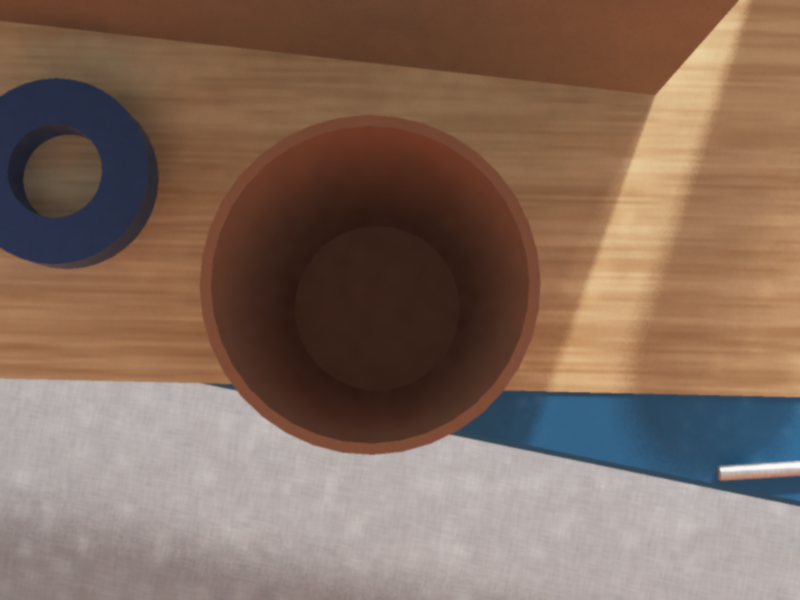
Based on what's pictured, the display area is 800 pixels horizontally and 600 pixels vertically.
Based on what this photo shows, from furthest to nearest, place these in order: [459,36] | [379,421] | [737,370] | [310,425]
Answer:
[737,370] > [459,36] > [379,421] > [310,425]

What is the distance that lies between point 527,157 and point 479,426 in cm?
9.7

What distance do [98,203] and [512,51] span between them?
0.148 metres

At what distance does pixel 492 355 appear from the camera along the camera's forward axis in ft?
1.238

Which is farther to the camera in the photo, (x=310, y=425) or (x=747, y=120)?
(x=747, y=120)

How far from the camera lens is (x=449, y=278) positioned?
1.518 feet

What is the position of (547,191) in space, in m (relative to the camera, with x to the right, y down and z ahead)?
(0.052, -0.038, 0.469)

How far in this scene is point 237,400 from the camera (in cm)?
117.2

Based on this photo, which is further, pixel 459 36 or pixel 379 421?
pixel 459 36

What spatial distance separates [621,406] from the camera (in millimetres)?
465

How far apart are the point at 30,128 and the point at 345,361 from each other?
13.4cm

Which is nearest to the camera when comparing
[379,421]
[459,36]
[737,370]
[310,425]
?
[310,425]

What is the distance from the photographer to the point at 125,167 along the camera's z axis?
45.0cm

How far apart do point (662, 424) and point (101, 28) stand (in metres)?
0.241

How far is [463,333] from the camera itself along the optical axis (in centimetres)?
44.4

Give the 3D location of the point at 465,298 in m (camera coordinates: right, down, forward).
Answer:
(0.022, -0.001, 0.449)

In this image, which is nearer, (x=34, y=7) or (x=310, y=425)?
(x=310, y=425)

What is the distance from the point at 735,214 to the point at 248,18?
183 mm

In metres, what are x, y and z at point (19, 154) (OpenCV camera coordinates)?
(-0.132, -0.050, 0.458)

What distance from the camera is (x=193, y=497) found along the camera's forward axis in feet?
3.826

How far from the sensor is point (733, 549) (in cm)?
116.3

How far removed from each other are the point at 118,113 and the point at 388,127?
135 millimetres

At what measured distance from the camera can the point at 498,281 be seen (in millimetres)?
392
